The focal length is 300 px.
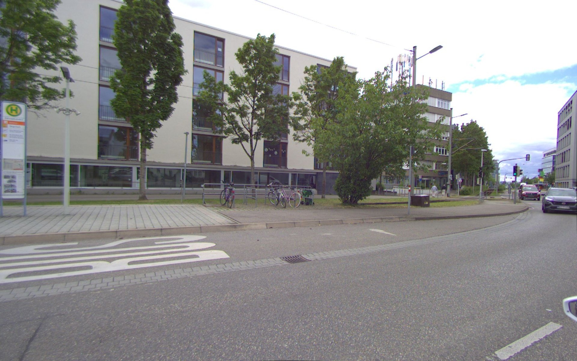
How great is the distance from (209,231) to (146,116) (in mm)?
10884

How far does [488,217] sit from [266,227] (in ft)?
37.8

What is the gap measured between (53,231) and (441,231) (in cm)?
1064

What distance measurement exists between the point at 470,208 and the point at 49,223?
1846 centimetres

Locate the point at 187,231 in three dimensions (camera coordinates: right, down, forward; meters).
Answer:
(-2.71, 1.23, 7.77)

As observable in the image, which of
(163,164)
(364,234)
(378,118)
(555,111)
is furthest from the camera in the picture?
(555,111)

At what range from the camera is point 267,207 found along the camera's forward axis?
12.3m

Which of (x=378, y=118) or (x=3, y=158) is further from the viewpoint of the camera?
(x=378, y=118)

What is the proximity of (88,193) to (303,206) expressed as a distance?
47.2 ft

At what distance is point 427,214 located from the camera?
43.1 ft

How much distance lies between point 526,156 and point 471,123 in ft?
33.1

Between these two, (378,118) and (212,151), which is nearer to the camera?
(378,118)

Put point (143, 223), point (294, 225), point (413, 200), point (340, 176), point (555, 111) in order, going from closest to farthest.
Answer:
point (143, 223)
point (294, 225)
point (340, 176)
point (413, 200)
point (555, 111)

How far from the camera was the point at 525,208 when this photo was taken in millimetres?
19556

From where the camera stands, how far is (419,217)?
12.5 meters

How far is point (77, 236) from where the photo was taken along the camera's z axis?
6.67m

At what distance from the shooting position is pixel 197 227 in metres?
8.05

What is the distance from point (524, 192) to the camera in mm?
34608

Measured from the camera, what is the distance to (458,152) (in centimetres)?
5202

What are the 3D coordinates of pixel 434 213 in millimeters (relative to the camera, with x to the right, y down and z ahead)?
(6546, 1343, 13476)

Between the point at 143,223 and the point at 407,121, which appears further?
the point at 407,121

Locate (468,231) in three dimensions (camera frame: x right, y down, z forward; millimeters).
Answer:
(6123, 1614, 10184)

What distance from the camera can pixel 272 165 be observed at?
28349 mm
